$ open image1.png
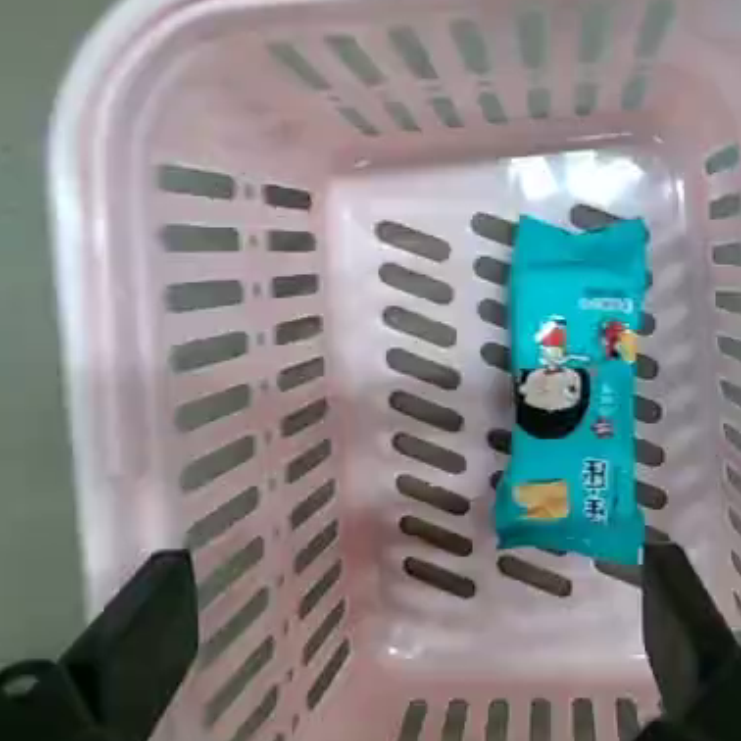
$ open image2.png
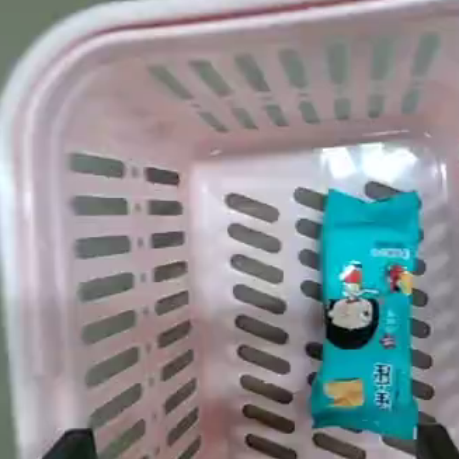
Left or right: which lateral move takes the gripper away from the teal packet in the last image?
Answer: left
